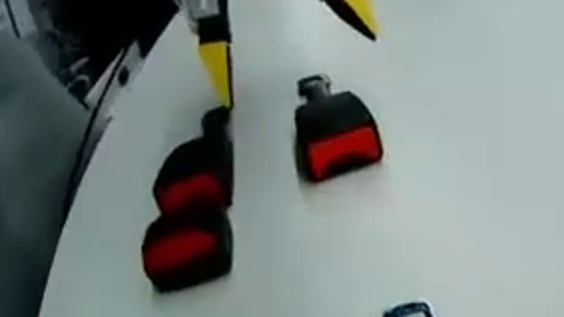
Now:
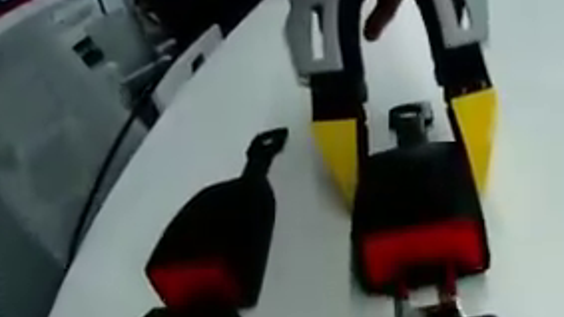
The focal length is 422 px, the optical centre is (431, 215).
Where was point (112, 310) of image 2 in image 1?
[112, 244]
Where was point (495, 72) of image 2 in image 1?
[383, 50]
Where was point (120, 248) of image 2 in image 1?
[107, 205]
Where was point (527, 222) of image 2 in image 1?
[407, 137]
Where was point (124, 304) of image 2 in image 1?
[122, 238]
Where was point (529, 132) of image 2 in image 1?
[408, 87]
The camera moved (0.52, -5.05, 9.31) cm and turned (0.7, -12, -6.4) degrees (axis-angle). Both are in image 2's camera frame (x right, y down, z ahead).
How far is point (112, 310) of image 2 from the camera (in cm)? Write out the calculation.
In image 1: (112, 244)
Lens distortion: too large to triangulate
Depth by eye: about 17.9 cm
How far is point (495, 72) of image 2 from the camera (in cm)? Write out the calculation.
In image 1: (383, 50)
Lens distortion: too large to triangulate
Depth by eye: about 30.7 cm
